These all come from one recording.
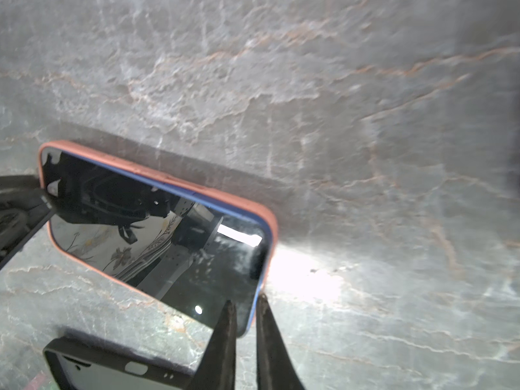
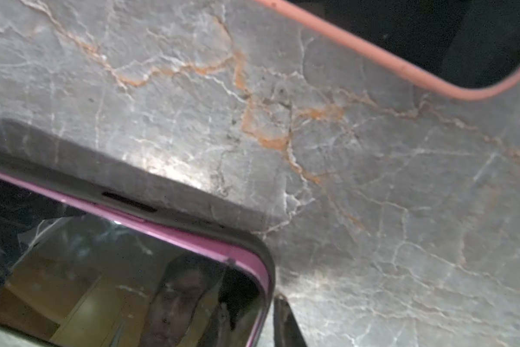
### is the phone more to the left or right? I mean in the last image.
Left

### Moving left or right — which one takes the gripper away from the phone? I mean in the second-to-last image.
Right

